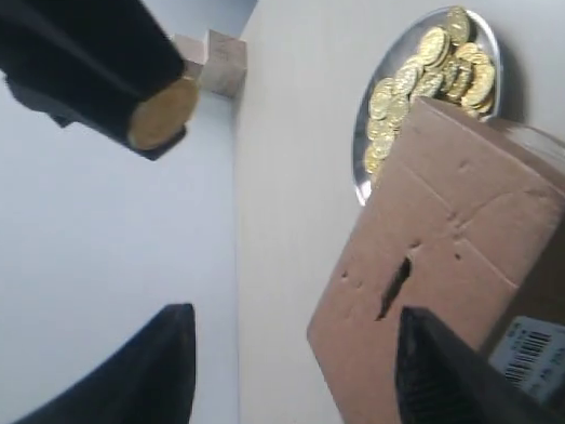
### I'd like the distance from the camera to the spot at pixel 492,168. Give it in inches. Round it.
The depth is 10 in.

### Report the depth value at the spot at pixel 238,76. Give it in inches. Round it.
40 in.

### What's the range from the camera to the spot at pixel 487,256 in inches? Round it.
Estimated at 10 in.

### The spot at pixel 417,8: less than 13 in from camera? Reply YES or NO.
NO

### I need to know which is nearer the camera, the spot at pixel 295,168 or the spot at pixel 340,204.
That's the spot at pixel 340,204.

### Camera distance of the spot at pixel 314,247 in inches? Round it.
I'd say 25 in.

